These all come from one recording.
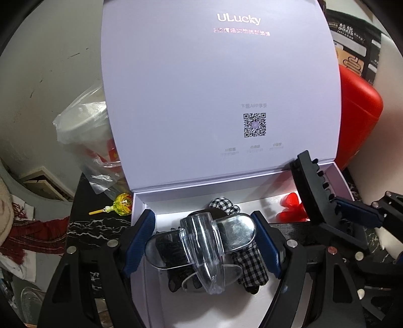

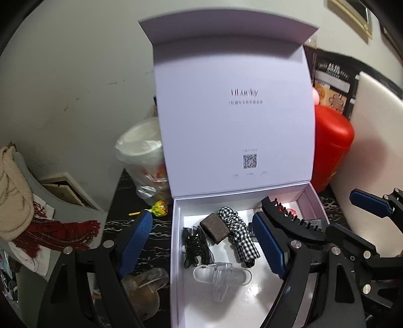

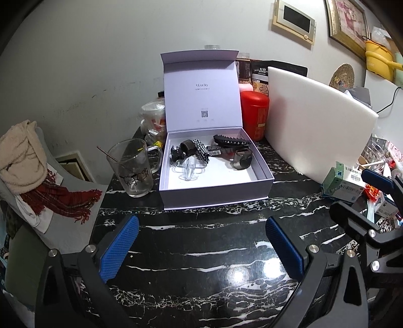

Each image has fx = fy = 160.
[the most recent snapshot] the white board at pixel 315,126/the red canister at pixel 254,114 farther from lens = The red canister
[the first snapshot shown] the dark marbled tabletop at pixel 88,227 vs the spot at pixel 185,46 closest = The spot at pixel 185,46
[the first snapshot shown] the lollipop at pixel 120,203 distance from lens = 16.5 cm
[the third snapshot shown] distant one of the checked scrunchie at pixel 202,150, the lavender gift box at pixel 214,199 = The checked scrunchie
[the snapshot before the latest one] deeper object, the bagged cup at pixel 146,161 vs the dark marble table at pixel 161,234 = The dark marble table
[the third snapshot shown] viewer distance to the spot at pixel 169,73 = 39.4 cm
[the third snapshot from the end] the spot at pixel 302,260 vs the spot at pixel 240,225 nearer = The spot at pixel 302,260
